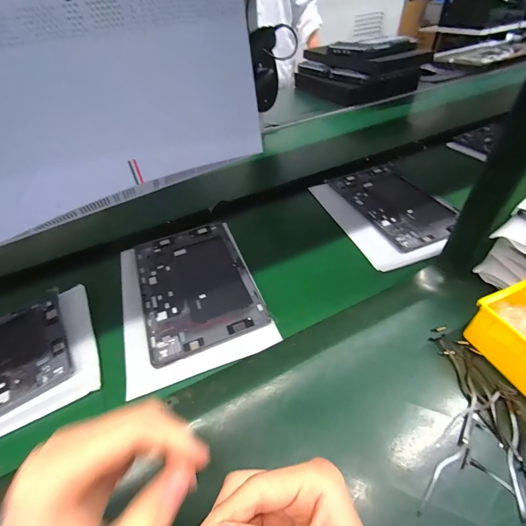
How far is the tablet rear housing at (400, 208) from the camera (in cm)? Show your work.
Endpoints: (327, 181), (456, 219)
True size ≈ 27.1 cm
Size in pixels = √((456 - 327)² + (219 - 181)²) = 134 px
Focal length ≈ 290 px
Distance = focal length × true size / size in pixels = 290 × 27.1 / 134 = 58.6 cm
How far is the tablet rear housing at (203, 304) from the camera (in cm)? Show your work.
Endpoints: (150, 362), (270, 315)
True size ≈ 20.9 cm
Size in pixels = √((270 - 150)² + (362 - 315)²) = 129 px
Distance = focal length × true size / size in pixels = 290 × 20.9 / 129 = 47.0 cm
